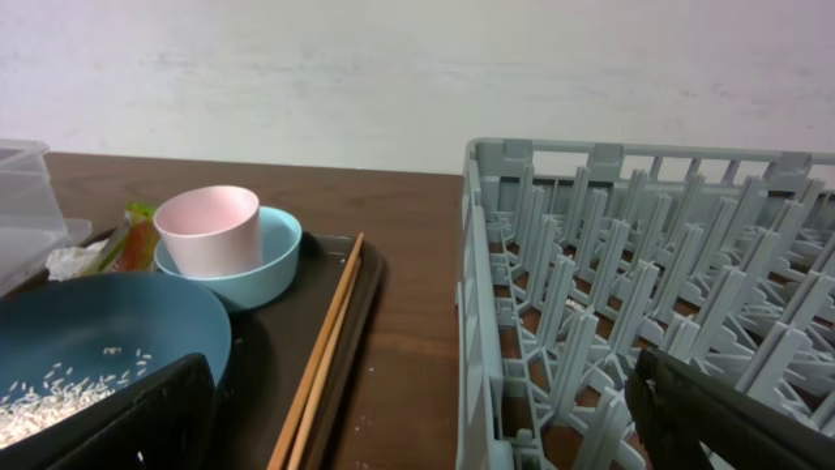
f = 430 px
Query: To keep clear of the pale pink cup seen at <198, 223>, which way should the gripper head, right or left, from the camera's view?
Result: Right
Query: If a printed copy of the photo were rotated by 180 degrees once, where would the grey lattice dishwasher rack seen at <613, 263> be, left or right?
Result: Left
